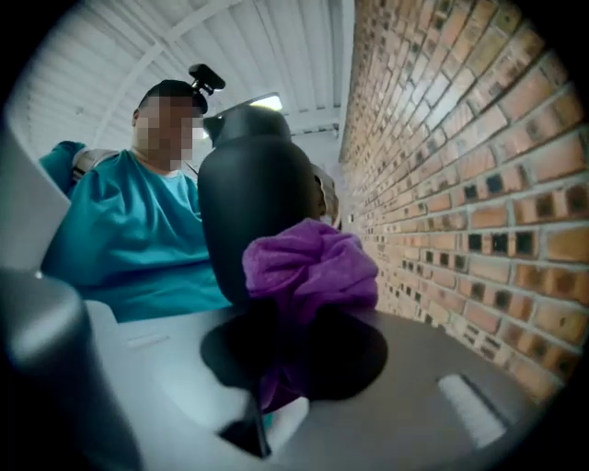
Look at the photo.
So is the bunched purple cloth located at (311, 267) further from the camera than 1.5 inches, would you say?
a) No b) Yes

b)

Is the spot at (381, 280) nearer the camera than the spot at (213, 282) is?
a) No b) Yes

a)

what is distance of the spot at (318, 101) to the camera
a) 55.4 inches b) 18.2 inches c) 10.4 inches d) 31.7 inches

a)

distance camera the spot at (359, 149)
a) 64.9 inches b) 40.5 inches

b)

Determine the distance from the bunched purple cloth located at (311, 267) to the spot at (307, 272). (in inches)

0.2 inches

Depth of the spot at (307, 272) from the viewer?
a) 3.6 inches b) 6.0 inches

a)

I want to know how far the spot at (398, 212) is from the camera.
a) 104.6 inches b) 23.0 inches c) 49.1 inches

b)

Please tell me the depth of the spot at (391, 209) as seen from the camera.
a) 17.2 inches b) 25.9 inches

b)

